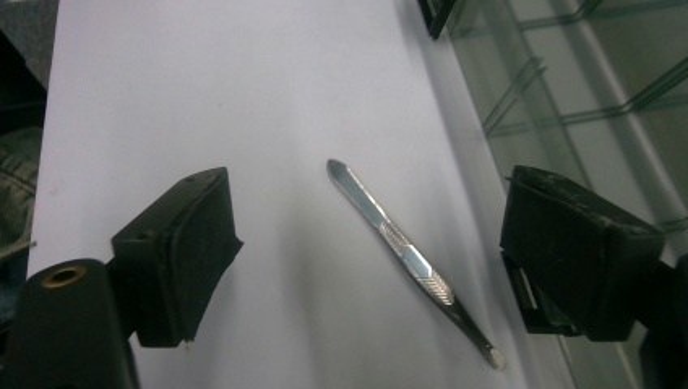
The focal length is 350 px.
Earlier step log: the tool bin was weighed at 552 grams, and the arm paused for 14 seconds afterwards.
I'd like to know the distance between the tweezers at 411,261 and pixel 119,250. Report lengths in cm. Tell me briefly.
8.5 cm or so.

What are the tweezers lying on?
The tweezers are lying on a flat white surface.

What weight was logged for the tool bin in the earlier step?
The tool bin was logged at 552 grams.

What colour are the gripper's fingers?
The gripper's fingers are black.

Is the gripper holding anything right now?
No, the gripper's jaws are open and not holding anything.

